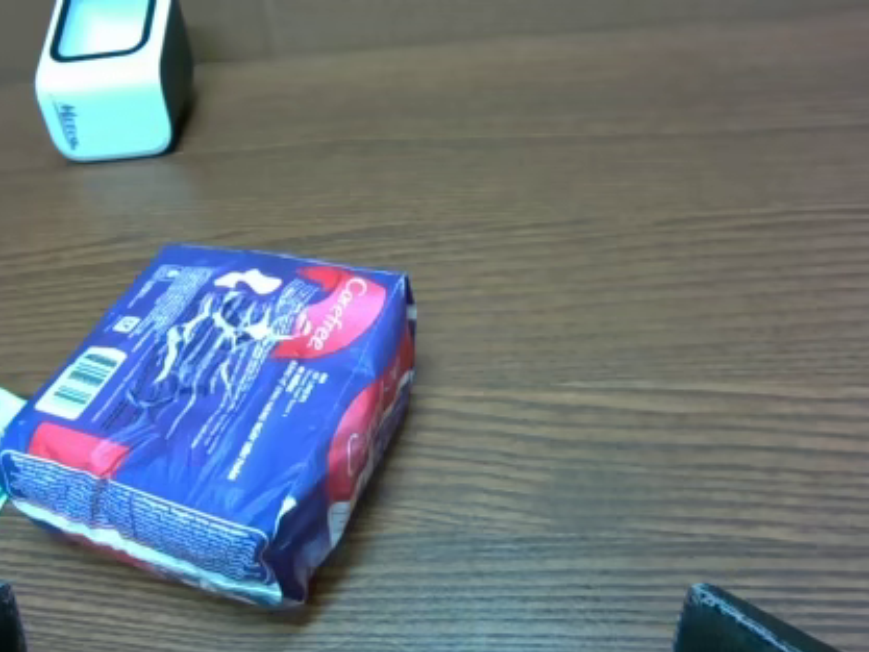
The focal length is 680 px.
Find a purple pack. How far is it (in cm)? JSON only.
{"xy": [190, 450], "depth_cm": 21.6}
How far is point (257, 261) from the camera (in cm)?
28.0
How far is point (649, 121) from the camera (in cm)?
42.6
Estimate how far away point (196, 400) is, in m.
0.229
